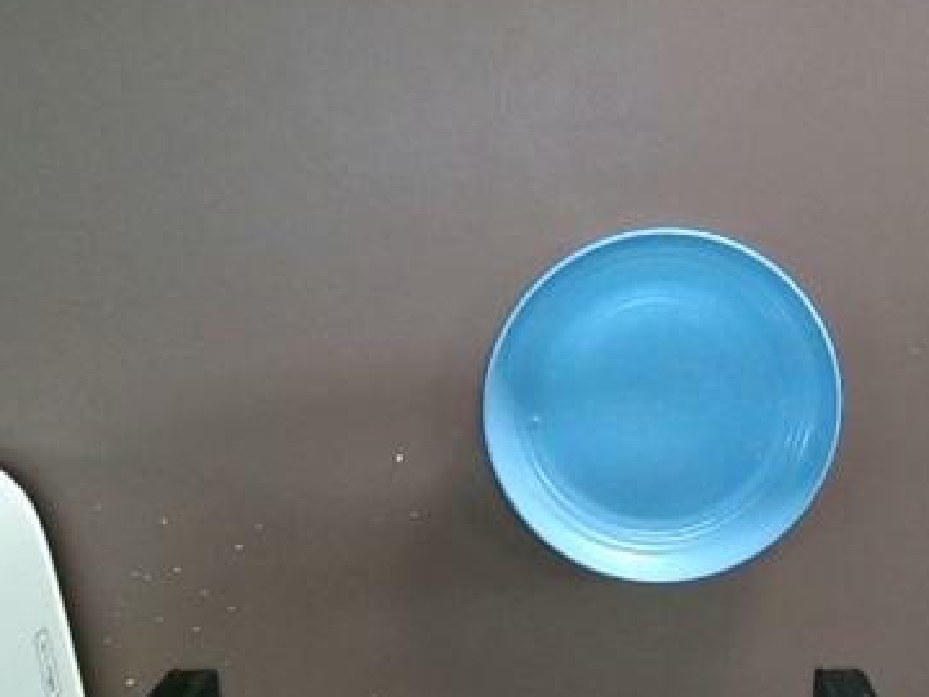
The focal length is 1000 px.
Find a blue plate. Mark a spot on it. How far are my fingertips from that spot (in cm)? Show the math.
Where the fingertips would meet: at (521, 686), depth: about 16.4 cm
Blue plate: at (664, 406), depth: about 56.7 cm
Ahead = object depth - fingertip depth = 56.7 - 16.4 = 40.3 cm
Right of the fingertips: about 5.6 cm
Down from the fingertips: about -0.6 cm
Total distance = sqrt(ahead^2 + right^2 + down^2) = sqrt(40.3^2 + 5.6^2 + (-0.6)^2) = 40.7 cm
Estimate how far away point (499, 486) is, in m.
0.571
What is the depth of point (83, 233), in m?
0.539
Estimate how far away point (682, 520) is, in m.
0.571
